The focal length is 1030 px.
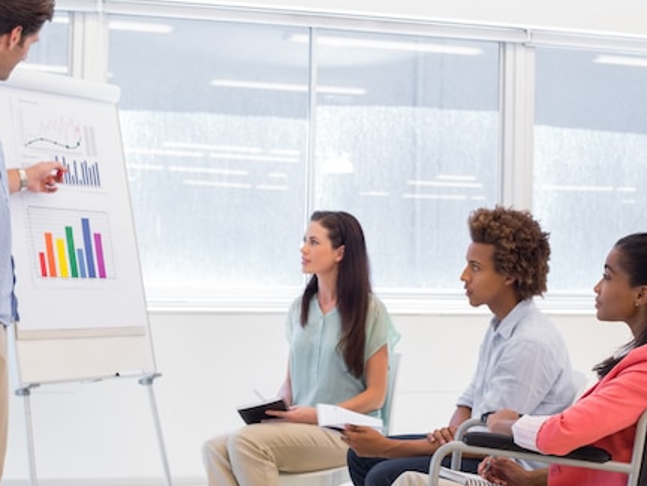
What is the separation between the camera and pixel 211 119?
4231 millimetres

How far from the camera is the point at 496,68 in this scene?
4561 millimetres

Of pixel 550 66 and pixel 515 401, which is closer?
pixel 515 401

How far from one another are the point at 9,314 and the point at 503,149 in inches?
104

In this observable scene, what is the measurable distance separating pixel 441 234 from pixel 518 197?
1.25 ft

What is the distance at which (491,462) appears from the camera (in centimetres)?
252

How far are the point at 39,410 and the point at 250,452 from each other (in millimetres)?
1137

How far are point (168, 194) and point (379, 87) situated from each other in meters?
1.02

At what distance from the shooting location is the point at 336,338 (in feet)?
11.1

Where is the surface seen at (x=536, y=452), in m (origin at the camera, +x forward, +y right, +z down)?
(2.14, 0.44, 0.43)

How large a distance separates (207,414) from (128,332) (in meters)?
0.86

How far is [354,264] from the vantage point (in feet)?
11.5

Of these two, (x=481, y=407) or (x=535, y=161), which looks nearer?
(x=481, y=407)

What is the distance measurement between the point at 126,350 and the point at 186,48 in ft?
4.81

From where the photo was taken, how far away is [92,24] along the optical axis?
13.3 ft

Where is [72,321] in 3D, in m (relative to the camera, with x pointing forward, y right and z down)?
(3.11, -0.76, 0.24)

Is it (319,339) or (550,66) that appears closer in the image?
(319,339)

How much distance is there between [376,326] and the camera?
3.40m

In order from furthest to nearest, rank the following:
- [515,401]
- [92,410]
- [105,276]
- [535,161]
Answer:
[535,161] > [92,410] > [105,276] > [515,401]

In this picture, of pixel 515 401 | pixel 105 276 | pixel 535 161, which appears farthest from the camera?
pixel 535 161

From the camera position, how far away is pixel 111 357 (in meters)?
3.21

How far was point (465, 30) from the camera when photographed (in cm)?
445

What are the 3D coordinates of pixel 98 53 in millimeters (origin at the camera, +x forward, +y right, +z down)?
(4043, -887, -746)
